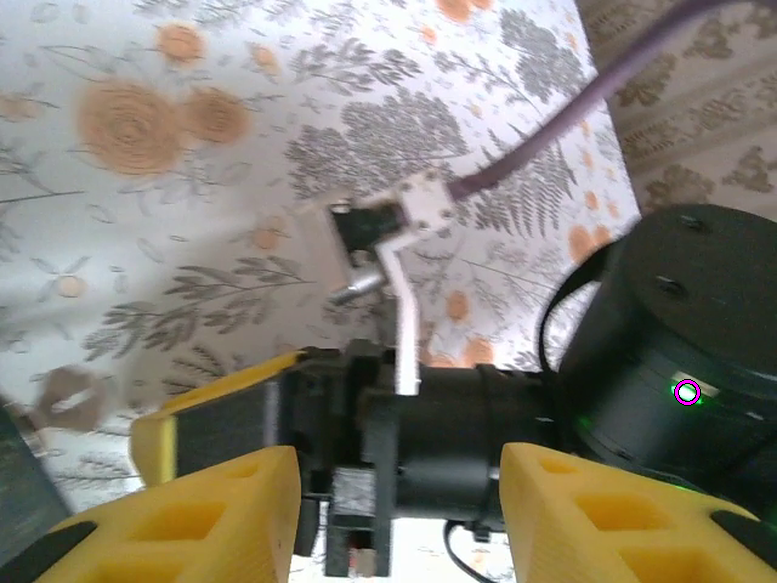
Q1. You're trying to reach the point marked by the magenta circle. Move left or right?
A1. right

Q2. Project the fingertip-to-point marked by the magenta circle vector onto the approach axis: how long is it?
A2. 1.8 cm

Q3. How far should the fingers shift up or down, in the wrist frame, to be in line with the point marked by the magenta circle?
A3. up: 0.4 cm

